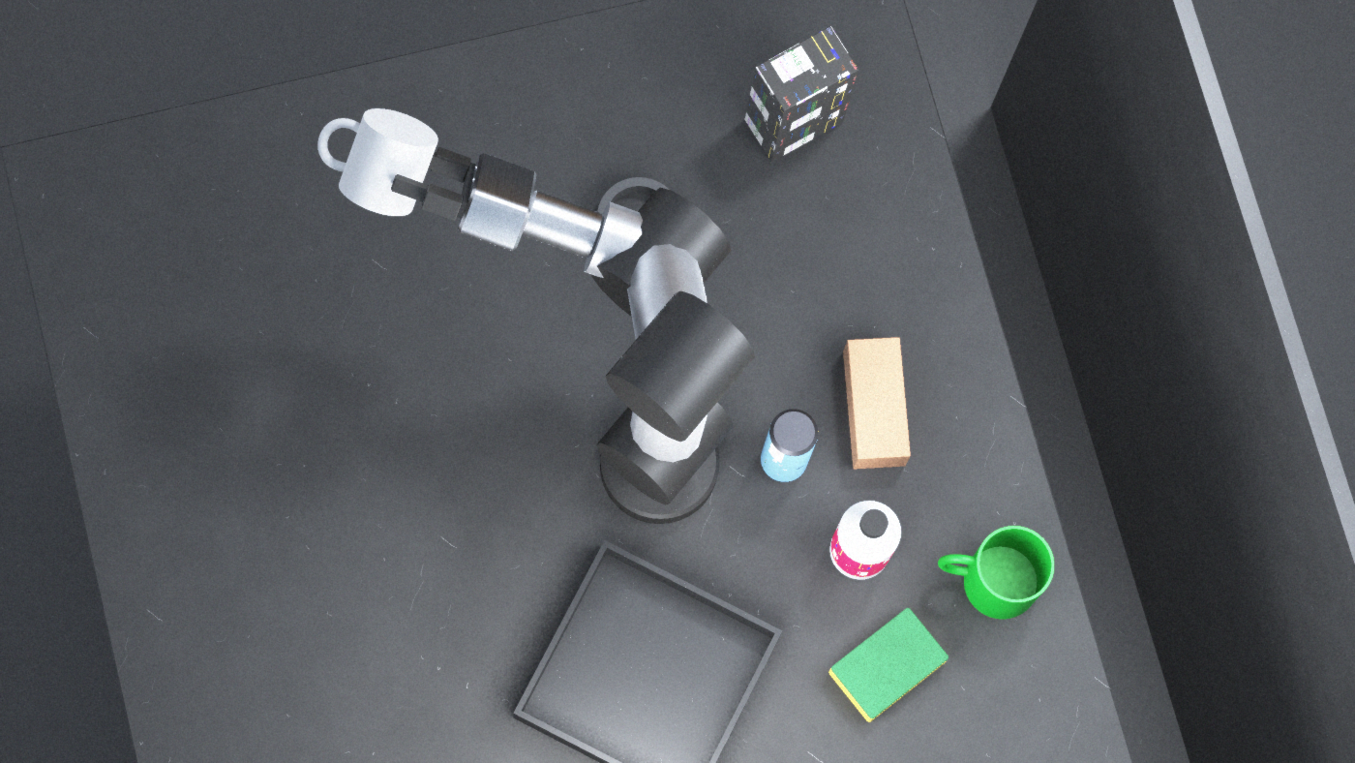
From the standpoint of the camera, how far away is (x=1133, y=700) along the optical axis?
4.196m

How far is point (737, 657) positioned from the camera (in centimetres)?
341.0

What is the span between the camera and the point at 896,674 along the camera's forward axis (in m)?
3.387

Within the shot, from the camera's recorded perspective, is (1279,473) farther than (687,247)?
Yes

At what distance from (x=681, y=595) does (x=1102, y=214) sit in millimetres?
875

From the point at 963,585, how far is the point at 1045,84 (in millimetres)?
895

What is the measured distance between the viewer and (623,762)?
337.4cm

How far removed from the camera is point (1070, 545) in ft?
13.933

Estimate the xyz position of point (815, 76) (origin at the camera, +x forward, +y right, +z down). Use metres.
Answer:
(3.406, 0.153, -0.337)

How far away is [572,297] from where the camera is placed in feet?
11.515

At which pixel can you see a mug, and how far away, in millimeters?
[381, 158], 3115 millimeters

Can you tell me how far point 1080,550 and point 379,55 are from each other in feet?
3.970

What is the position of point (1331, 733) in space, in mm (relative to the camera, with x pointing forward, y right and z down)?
(3508, 746, 401)

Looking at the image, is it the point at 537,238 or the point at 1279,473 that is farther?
the point at 1279,473

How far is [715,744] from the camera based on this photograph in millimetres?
3385

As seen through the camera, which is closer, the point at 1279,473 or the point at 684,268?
the point at 684,268

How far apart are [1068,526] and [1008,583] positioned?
0.825 metres

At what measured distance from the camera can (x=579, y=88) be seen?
3.575m

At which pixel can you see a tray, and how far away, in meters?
(646, 667), 3.402 meters
